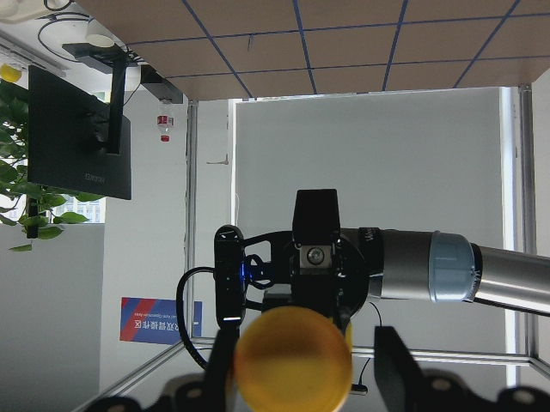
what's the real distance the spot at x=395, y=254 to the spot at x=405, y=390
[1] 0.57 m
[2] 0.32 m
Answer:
2
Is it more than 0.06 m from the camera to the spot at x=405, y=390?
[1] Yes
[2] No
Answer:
1
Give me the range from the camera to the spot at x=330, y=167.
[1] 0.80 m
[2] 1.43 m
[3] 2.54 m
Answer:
3
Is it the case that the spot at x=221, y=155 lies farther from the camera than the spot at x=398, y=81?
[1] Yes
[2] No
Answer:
1
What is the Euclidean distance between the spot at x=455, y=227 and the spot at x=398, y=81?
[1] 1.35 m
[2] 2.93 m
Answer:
1
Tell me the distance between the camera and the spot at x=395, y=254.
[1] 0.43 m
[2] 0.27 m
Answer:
1
